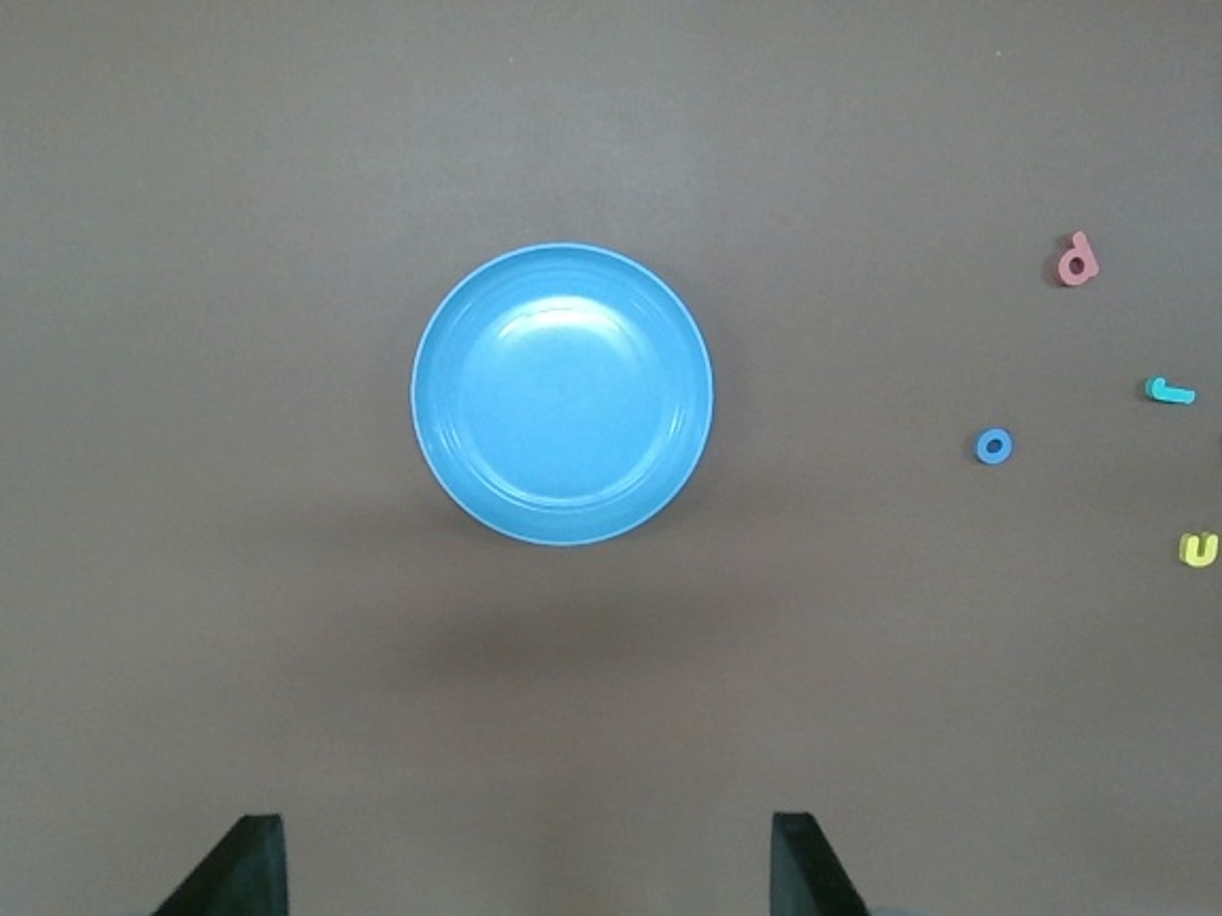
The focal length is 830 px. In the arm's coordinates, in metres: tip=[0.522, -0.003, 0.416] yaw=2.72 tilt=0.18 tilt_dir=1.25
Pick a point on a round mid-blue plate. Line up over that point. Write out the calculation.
Round mid-blue plate: pixel (564, 372)
Going straight down, the gripper lands at: (556, 448)
Offset right in the image ~ 0.007 m
Offset up in the image ~ 0.051 m
Image right, in the arm's axes = (cos(yaw), sin(yaw)) = (cos(2.72), sin(2.72)) = (-0.912, 0.409)
Image up, in the arm's axes = (-sin(yaw), cos(yaw)) = (-0.409, -0.912)
Move = offset right * image right + offset up * image up = 0.007 * (-0.912, 0.409) + 0.051 * (-0.409, -0.912) = (-0.027, -0.044) m
New position = tip + move = (0.522, -0.003) + (-0.027, -0.044) = (0.495, -0.047) m
Distance to move = sqrt((-0.027)**2 + (-0.044)**2) = 0.052 m
Lined up before moving (within 0.02 m)? 0.052 >= 0.02, so no
